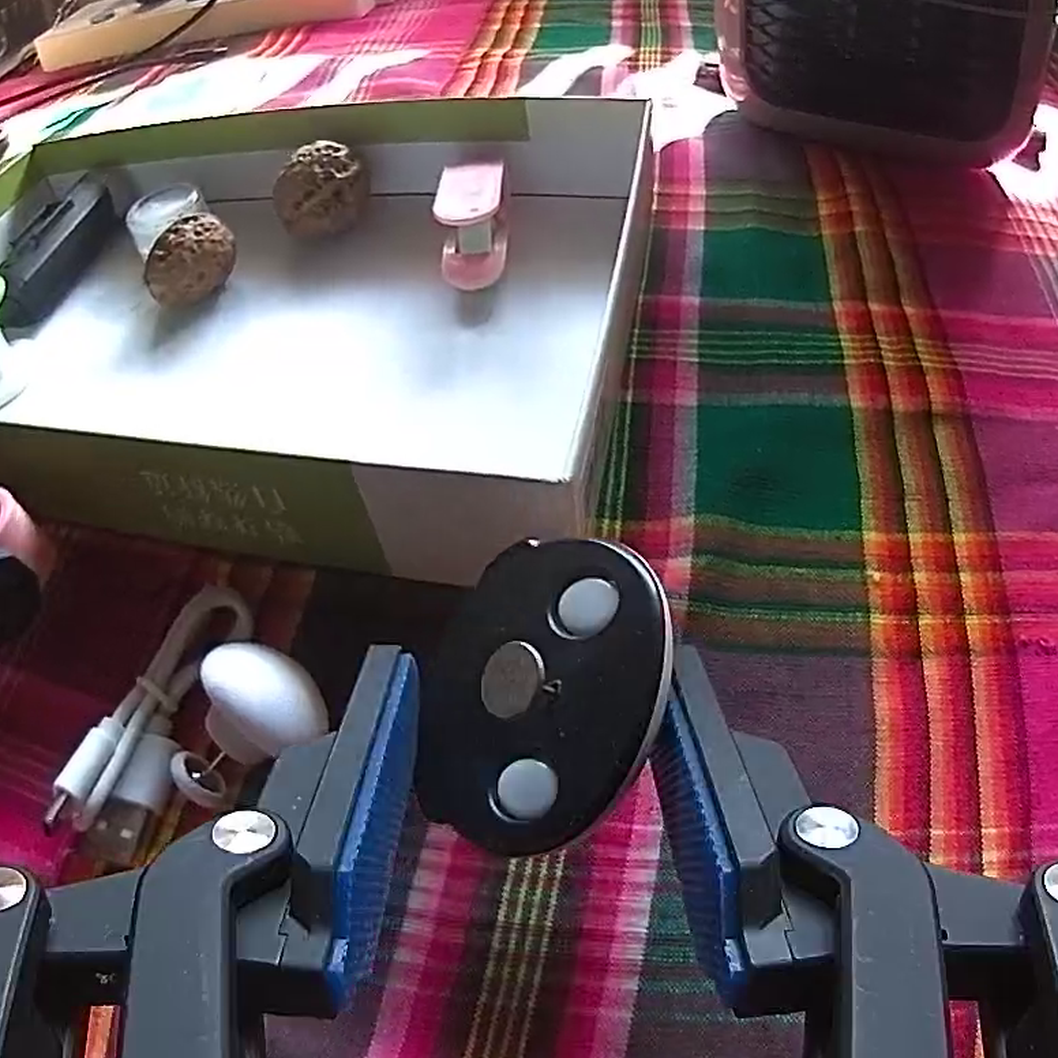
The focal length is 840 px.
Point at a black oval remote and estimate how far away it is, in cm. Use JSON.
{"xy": [547, 686], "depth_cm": 10.4}
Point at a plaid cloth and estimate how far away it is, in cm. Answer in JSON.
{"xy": [1047, 520], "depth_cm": 15.9}
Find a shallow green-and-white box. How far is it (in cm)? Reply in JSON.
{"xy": [342, 409], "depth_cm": 20.1}
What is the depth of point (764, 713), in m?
0.140
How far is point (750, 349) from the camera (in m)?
0.202
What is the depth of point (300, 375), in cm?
21.1
